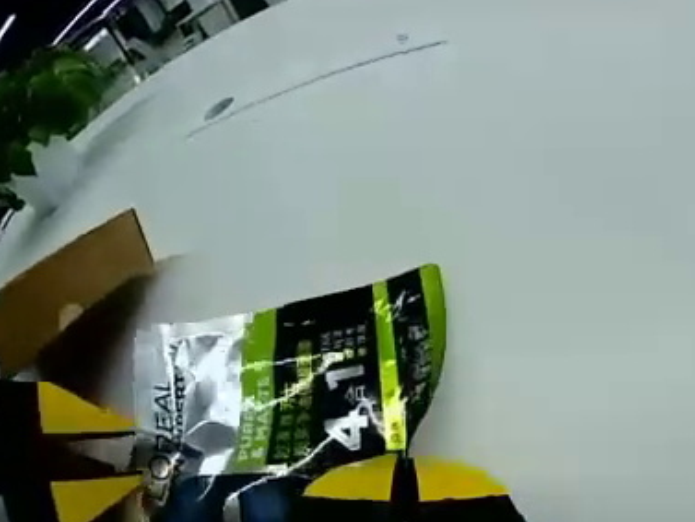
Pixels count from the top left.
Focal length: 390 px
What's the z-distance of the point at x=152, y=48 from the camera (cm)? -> 436.5 cm
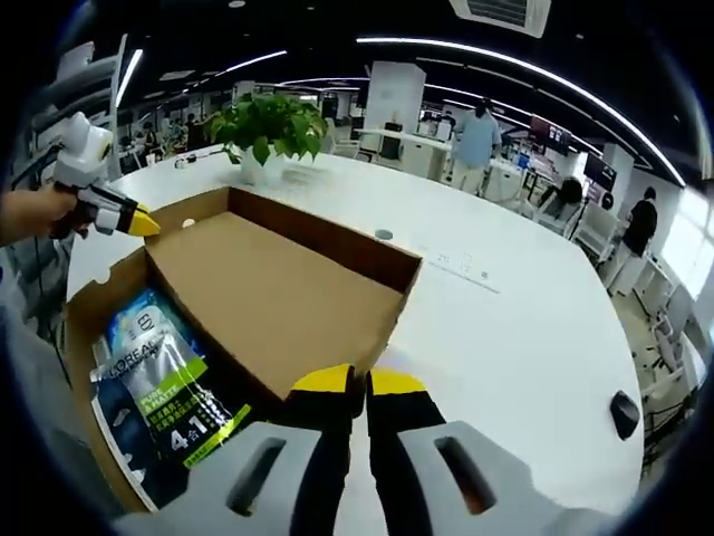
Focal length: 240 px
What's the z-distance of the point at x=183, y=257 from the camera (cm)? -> 21.3 cm
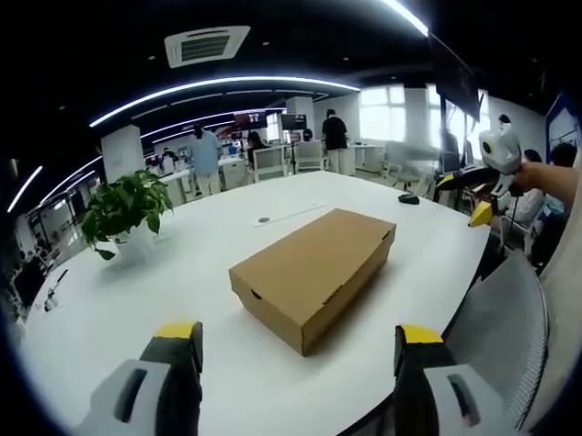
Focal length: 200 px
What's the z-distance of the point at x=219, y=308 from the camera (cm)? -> 31.9 cm
